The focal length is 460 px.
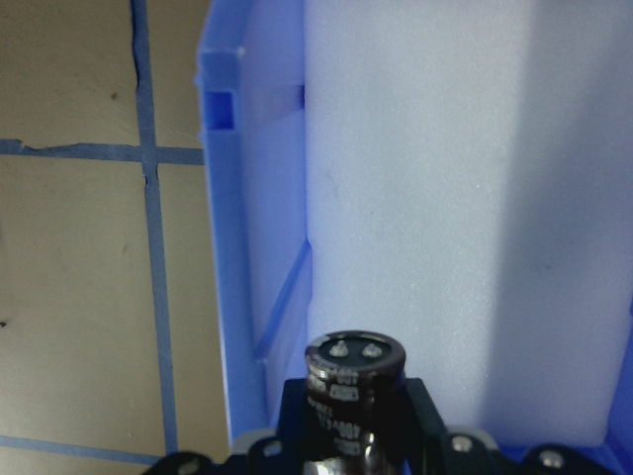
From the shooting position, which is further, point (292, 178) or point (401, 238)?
point (401, 238)

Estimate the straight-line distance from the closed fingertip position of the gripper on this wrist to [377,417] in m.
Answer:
0.040

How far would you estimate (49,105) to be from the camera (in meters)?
0.273

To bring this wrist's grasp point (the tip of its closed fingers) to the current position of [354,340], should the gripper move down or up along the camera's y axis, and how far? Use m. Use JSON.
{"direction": "up", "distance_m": 0.027}

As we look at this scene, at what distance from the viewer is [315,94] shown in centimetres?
23.2

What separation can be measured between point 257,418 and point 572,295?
0.186m

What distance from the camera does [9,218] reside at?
0.302 m

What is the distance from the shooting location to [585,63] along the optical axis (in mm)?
215

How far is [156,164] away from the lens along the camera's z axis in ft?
0.910

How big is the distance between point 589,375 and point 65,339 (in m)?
0.347

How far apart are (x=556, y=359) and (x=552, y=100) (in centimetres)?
14.6

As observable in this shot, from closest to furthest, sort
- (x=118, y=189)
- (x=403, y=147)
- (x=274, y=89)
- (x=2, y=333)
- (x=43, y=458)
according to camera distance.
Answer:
1. (x=274, y=89)
2. (x=403, y=147)
3. (x=118, y=189)
4. (x=2, y=333)
5. (x=43, y=458)

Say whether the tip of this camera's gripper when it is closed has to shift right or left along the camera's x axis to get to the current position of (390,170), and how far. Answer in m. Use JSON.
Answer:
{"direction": "right", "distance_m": 0.025}

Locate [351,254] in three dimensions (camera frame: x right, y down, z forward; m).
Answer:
(0.016, 0.011, 0.257)

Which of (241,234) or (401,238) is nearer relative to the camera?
(241,234)

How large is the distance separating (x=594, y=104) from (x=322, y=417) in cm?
19.7

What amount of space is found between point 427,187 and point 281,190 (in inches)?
3.49

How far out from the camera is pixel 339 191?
24.7 centimetres

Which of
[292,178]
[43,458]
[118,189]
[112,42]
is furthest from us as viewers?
[43,458]

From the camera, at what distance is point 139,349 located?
324mm

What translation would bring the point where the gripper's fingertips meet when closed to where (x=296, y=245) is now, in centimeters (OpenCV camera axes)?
(-2.4, -5.4, 7.2)

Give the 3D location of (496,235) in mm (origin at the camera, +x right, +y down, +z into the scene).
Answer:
(93, 0, 245)

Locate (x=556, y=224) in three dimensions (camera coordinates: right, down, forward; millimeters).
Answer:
(122, -5, 239)

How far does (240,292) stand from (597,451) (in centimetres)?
26.0

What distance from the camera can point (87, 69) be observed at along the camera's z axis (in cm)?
26.4

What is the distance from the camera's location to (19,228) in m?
0.304

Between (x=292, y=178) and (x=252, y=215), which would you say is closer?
(x=252, y=215)
